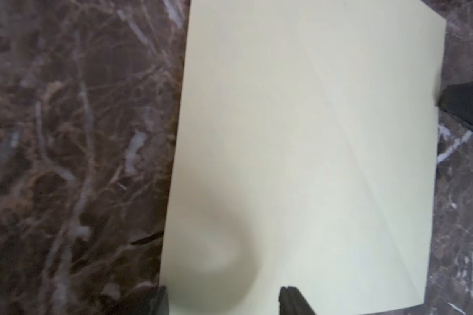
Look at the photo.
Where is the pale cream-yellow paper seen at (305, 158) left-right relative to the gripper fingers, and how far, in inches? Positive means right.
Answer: 1.7
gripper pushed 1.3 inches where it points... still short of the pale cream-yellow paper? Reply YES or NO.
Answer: YES
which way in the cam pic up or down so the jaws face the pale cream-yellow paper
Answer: up
